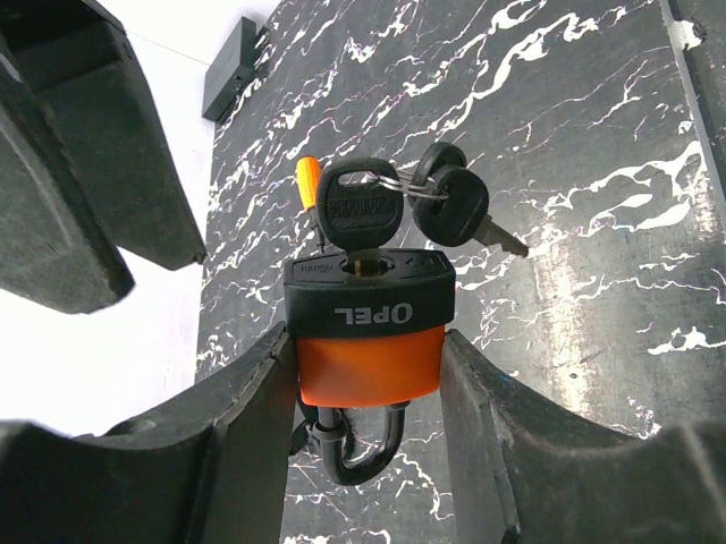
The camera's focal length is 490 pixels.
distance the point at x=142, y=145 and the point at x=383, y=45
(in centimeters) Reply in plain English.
Roughly 39.3 centimetres in a straight line.

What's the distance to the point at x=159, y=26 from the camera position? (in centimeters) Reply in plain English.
Close to 83.4 centimetres.

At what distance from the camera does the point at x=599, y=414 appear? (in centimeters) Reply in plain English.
It's 25.5 centimetres away.

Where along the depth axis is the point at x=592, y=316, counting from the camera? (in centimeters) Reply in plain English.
It's 26.8 centimetres away.

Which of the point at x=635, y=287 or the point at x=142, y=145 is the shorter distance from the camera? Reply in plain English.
the point at x=142, y=145

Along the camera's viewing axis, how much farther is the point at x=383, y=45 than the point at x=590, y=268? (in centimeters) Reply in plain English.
Around 21.4 centimetres, I think.

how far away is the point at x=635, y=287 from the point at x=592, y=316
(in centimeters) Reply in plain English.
2.8 centimetres or so.

